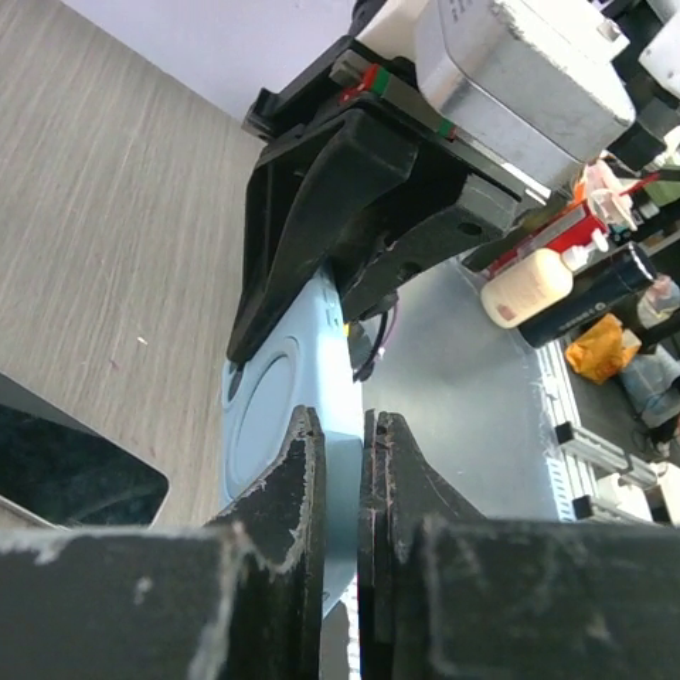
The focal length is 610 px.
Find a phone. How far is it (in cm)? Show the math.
Position in the image: (0, 438)
Endpoints: (15, 511), (73, 418)
Span in the image = √((73 − 15)² + (511 − 418)²) = 110 px
True span ≈ 6.8 cm
Distance from the camera = focal length × true span / span in the image = 610 × 6.8 / 110 = 37.7 cm
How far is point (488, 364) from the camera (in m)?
0.85
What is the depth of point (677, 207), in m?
4.22
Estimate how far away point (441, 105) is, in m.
0.12
